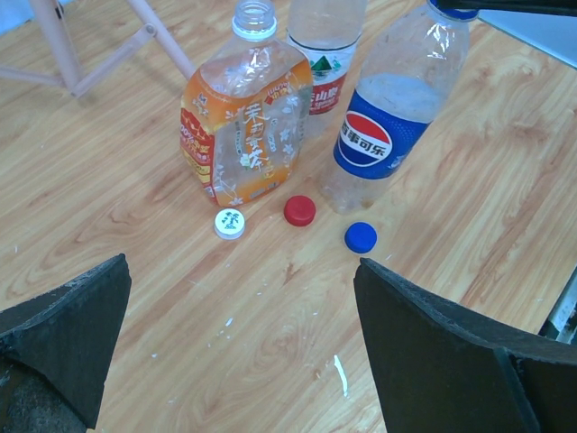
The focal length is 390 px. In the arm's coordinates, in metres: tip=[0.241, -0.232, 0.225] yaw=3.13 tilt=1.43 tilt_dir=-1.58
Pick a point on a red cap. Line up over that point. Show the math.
Red cap: pixel (301, 207)
Going straight down, the gripper lands at: (239, 368)
Gap right in the picture ≈ 0.060 m
Gap up in the picture ≈ 0.154 m
Picture right, in the arm's axes = (cos(yaw), sin(yaw)) = (cos(3.13), sin(3.13)) = (-1.000, 0.012)
Picture up, in the arm's axes = (-sin(yaw), cos(yaw)) = (-0.012, -1.000)
Move = gap right * picture right + gap up * picture up = 0.060 * (-1.000, 0.012) + 0.154 * (-0.012, -1.000) = (-0.062, -0.153) m
Target = tip + move = (0.241, -0.232) + (-0.062, -0.153) = (0.179, -0.385) m
Distance to move = sqrt((-0.062)^2 + (-0.153)^2) = 0.165 m
Already lined up (within 0.02 m)? 0.165 >= 0.02, so no
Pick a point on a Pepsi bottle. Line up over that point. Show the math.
Pepsi bottle: pixel (417, 54)
Going straight down, the gripper lands at: (239, 368)
Gap right in the picture ≈ 0.112 m
Gap up in the picture ≈ 0.160 m
Picture right, in the arm's axes = (cos(yaw), sin(yaw)) = (cos(3.13), sin(3.13)) = (-1.000, 0.012)
Picture up, in the arm's axes = (-sin(yaw), cos(yaw)) = (-0.012, -1.000)
Move = gap right * picture right + gap up * picture up = 0.112 * (-1.000, 0.012) + 0.160 * (-0.012, -1.000) = (-0.114, -0.159) m
Target = tip + move = (0.241, -0.232) + (-0.114, -0.159) = (0.127, -0.391) m
Distance to move = sqrt((-0.114)^2 + (-0.159)^2) = 0.196 m
Already lined up (within 0.02 m)? 0.196 >= 0.02, so no
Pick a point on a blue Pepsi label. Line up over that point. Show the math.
Blue Pepsi label: pixel (378, 137)
Going straight down, the gripper lands at: (239, 368)
Gap right in the picture ≈ 0.104 m
Gap up in the picture ≈ 0.148 m
Picture right, in the arm's axes = (cos(yaw), sin(yaw)) = (cos(3.13), sin(3.13)) = (-1.000, 0.012)
Picture up, in the arm's axes = (-sin(yaw), cos(yaw)) = (-0.012, -1.000)
Move = gap right * picture right + gap up * picture up = 0.104 * (-1.000, 0.012) + 0.148 * (-0.012, -1.000) = (-0.106, -0.147) m
Target = tip + move = (0.241, -0.232) + (-0.106, -0.147) = (0.135, -0.379) m
Distance to move = sqrt((-0.106)^2 + (-0.147)^2) = 0.181 m
Already lined up (within 0.02 m)? 0.181 >= 0.02, so no
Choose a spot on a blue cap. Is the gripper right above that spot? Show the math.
Blue cap: pixel (361, 234)
Going straight down, the gripper lands at: (239, 368)
Gap right in the picture ≈ 0.119 m
Gap up in the picture ≈ 0.124 m
Picture right, in the arm's axes = (cos(yaw), sin(yaw)) = (cos(3.13), sin(3.13)) = (-1.000, 0.012)
Picture up, in the arm's axes = (-sin(yaw), cos(yaw)) = (-0.012, -1.000)
Move = gap right * picture right + gap up * picture up = 0.119 * (-1.000, 0.012) + 0.124 * (-0.012, -1.000) = (-0.120, -0.123) m
Target = tip + move = (0.241, -0.232) + (-0.120, -0.123) = (0.121, -0.355) m
Distance to move = sqrt((-0.120)^2 + (-0.123)^2) = 0.172 m
Lined up (within 0.02 m)? 0.172 >= 0.02, so no
